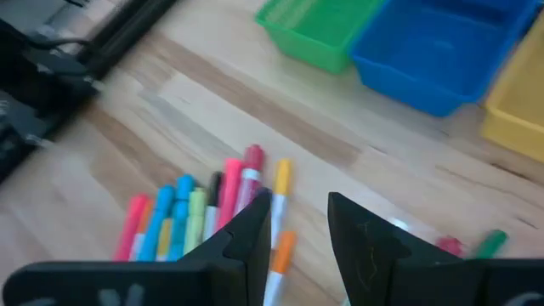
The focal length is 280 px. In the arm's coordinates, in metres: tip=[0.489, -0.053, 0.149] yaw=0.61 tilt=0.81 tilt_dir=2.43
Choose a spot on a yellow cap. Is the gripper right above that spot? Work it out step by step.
Yellow cap: at (284, 164)
Spot straight below the gripper: (328, 243)
Offset right in the picture ≈ -0.038 m
Offset up in the picture ≈ 0.075 m
Picture right, in the arm's axes = (cos(yaw), sin(yaw)) = (cos(0.61), sin(0.61)) = (0.820, 0.573)
Picture up, in the arm's axes = (-sin(yaw), cos(yaw)) = (-0.573, 0.820)
Move = offset right × picture right + offset up × picture up = -0.038 × (0.820, 0.573) + 0.075 × (-0.573, 0.820) = (-0.074, 0.040) m
Target = tip + move = (0.489, -0.053) + (-0.074, 0.040) = (0.415, -0.013) m
Distance to move = √((-0.074)² + 0.040²) = 0.084 m
Lined up (within 0.02 m)? 0.084 ≥ 0.02, so no
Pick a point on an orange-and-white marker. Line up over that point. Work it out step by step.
Orange-and-white marker: at (287, 238)
Spot straight below the gripper: (328, 243)
Offset right in the picture ≈ -0.036 m
Offset up in the picture ≈ 0.003 m
Picture right, in the arm's axes = (cos(yaw), sin(yaw)) = (cos(0.61), sin(0.61)) = (0.820, 0.573)
Picture up, in the arm's axes = (-sin(yaw), cos(yaw)) = (-0.573, 0.820)
Move = offset right × picture right + offset up × picture up = -0.036 × (0.820, 0.573) + 0.003 × (-0.573, 0.820) = (-0.031, -0.018) m
Target = tip + move = (0.489, -0.053) + (-0.031, -0.018) = (0.458, -0.071) m
Distance to move = √((-0.031)² + (-0.018)²) = 0.036 m
Lined up before the move (within 0.02 m)? 0.036 ≥ 0.02, so no
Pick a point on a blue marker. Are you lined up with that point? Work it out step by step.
Blue marker: at (165, 199)
Spot straight below the gripper: (328, 243)
Offset right in the picture ≈ -0.165 m
Offset up in the picture ≈ 0.045 m
Picture right, in the arm's axes = (cos(yaw), sin(yaw)) = (cos(0.61), sin(0.61)) = (0.820, 0.573)
Picture up, in the arm's axes = (-sin(yaw), cos(yaw)) = (-0.573, 0.820)
Move = offset right × picture right + offset up × picture up = -0.165 × (0.820, 0.573) + 0.045 × (-0.573, 0.820) = (-0.161, -0.058) m
Target = tip + move = (0.489, -0.053) + (-0.161, -0.058) = (0.328, -0.111) m
Distance to move = √((-0.161)² + (-0.058)²) = 0.171 m
Lined up (within 0.02 m)? 0.171 ≥ 0.02, so no
